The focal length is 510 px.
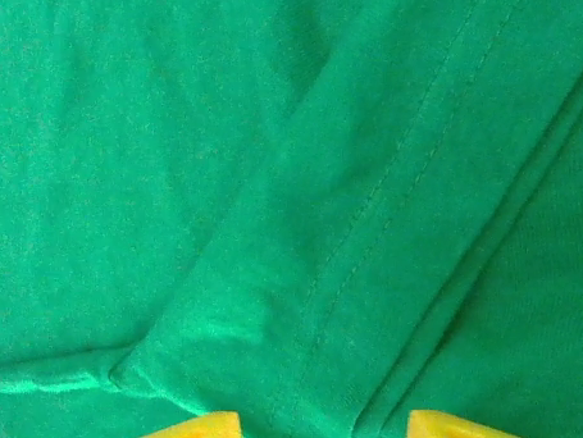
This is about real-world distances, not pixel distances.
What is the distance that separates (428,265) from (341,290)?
2.3 cm

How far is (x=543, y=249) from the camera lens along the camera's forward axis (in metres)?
0.10

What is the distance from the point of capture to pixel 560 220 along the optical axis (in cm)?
9.2

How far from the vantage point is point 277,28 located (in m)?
0.11

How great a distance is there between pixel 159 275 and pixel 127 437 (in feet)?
0.27

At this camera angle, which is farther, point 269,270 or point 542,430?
point 269,270

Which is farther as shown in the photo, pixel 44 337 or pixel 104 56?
pixel 44 337

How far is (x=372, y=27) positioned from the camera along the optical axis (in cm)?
10.2

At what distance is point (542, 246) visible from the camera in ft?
0.31

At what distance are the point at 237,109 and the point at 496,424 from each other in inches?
3.79

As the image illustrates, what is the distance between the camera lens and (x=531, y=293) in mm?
99

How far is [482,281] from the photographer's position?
103mm

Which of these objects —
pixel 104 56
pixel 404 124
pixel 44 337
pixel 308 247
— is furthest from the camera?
pixel 44 337

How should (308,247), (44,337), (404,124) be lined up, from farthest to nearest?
(44,337), (308,247), (404,124)

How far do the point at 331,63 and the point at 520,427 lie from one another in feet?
0.30

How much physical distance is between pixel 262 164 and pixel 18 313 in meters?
0.15

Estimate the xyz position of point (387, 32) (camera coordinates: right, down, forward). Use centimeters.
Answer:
(1.9, -3.7, 10.0)

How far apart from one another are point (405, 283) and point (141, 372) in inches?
4.14

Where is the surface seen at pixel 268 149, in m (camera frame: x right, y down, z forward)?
(-0.005, -0.017, 0.124)

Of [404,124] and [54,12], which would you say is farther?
[54,12]

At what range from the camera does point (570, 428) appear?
101 mm

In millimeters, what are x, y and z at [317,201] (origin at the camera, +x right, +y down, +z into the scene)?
(6, -4, 120)

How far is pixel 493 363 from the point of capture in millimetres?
107
